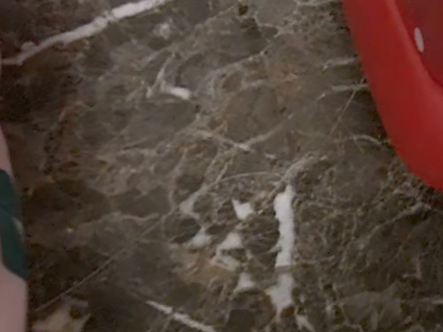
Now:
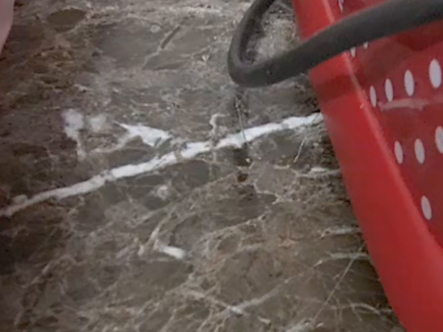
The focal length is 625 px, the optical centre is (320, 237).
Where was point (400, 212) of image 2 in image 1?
[396, 43]
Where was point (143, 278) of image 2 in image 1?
[153, 120]
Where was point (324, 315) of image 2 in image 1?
[327, 148]
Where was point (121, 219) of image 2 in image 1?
[126, 62]
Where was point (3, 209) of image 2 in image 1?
[11, 58]
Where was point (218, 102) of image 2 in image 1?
out of view
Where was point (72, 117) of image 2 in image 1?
out of view
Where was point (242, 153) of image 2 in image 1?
out of view
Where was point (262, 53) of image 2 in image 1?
out of view
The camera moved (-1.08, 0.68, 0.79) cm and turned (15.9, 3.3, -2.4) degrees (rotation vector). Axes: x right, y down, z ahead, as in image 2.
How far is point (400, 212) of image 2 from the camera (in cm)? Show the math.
In image 1: (396, 43)
Lens distortion: small, but non-square pixels can throw off triangulation
Depth ≈ 18.2 cm
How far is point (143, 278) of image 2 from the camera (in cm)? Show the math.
In image 1: (153, 120)
Lens distortion: small, but non-square pixels can throw off triangulation
Depth ≈ 20.1 cm
